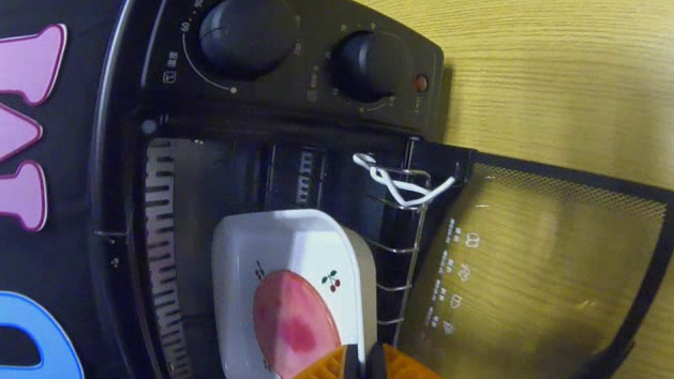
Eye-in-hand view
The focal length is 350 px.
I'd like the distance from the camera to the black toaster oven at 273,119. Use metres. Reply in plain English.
It's roughly 0.14 m from the lens.
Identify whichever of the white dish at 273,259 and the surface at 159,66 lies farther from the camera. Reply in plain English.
I think the white dish at 273,259.
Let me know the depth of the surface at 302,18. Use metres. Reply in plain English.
Maybe 0.13 m.
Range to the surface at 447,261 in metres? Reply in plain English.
0.22 m.
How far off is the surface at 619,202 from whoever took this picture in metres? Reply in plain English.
Roughly 0.14 m from the viewpoint.
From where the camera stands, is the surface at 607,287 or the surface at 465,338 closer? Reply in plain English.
That's the surface at 607,287.
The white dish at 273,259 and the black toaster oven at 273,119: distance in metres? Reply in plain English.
About 0.10 m, straight-line.
